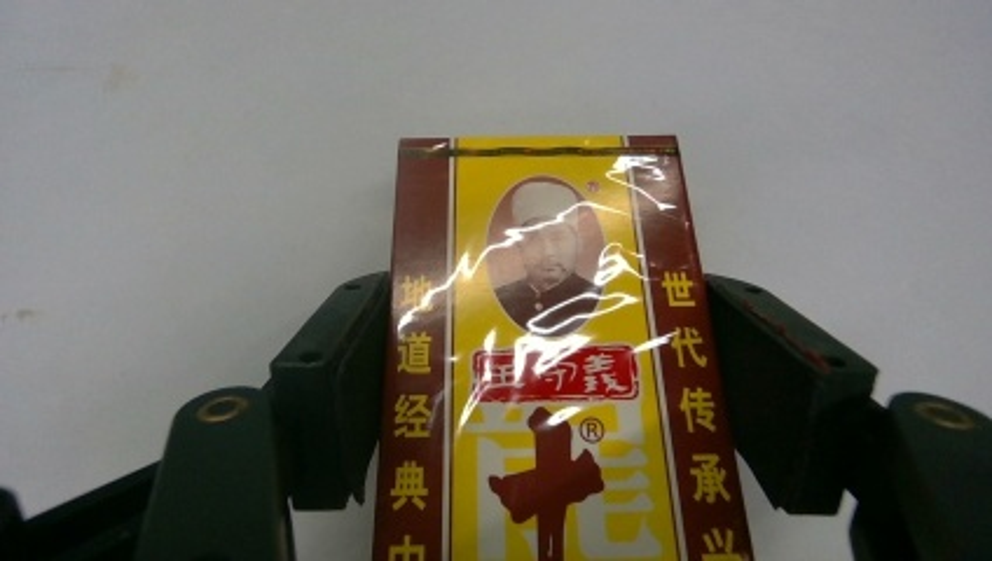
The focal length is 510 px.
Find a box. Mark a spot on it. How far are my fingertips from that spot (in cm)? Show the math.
Where the fingertips would meet: at (542, 309), depth: about 11.2 cm
Box: at (555, 449), depth: about 7.2 cm
Ahead = object depth - fingertip depth = 7.2 - 11.2 = -4.0 cm
Right of the fingertips: about -0.2 cm
Down from the fingertips: about 1.8 cm
Distance = sqrt(ahead^2 + right^2 + down^2) = sqrt((-4.0)^2 + (-0.2)^2 + 1.8^2) = 4.4 cm
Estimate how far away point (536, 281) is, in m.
0.083
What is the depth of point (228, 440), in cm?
5.6
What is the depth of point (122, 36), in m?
0.149
